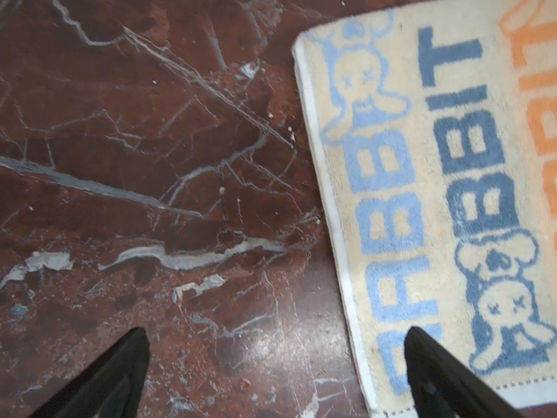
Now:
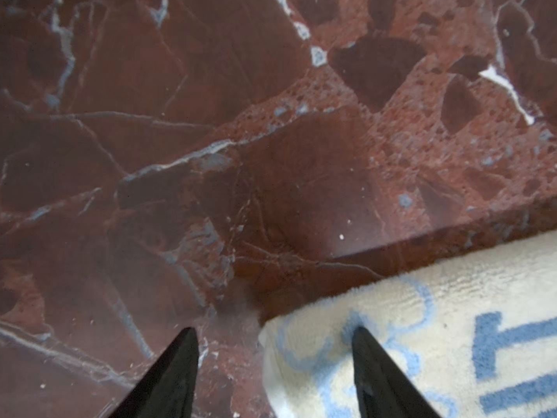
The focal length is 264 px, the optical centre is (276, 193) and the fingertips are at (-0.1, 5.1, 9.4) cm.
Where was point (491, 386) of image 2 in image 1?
[432, 91]
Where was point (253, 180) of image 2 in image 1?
out of view
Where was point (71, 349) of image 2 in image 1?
[177, 58]
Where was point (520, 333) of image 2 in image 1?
[446, 53]
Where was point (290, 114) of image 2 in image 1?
out of view
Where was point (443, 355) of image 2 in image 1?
[401, 63]
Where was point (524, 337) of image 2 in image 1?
[449, 57]
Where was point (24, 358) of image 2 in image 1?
[148, 62]
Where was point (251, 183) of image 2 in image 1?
out of view
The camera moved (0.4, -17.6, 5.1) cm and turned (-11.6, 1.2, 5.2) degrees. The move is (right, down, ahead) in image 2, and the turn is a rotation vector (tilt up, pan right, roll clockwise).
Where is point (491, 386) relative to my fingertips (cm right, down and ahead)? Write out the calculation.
Match in image 1: (432, 91)
Lens distortion: small
With the camera's turn undone = (432, 91) rotated by (11.6, -1.2, -5.2) degrees = (428, 10)
Disparity in y = 10 − 386 = -376 px
Pixels from centre = 10 − 193 = -183 px
Depth = (focal length × move down − pixels from centre × move ahead) ÷ disparity = (264 × (-17.6) − (-183) × 5.1) ÷ (-376) = (-4646.4 − (-933.3)) ÷ (-376) = -3713.1 ÷ (-376) = 9.9 cm
Right of the camera ≈ 8.1 cm
Down from the camera ≈ 6.8 cm
Offset = (right, down, depth) − fingertips = (8.1, 6.8, 9.9) − (-0.1, 5.1, 9.4) = (8.2, 1.7, 0.5) cm
If I closed now, would that point be between the fingertips? no
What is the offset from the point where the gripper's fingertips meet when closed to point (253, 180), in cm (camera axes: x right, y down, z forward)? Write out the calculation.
Match in image 1: out of view, so can't triangulate
Estimated depth ≈ 9.8 cm
Right of the camera = (x − centre x) × depth ÷ focal length = (253 − 276) × 9.8 ÷ 264 = -0.9 cm
Down from the camera = (y − centre y) × depth ÷ focal length = (180 − 193) × 9.8 ÷ 264 = -0.5 cm
Offset = (right, down, depth) − fingertips = (-0.9, -0.5, 9.8) − (-0.1, 5.1, 9.4) = (-0.8, -5.6, 0.4) cm
If I closed now, would that point be between the fingertips? no
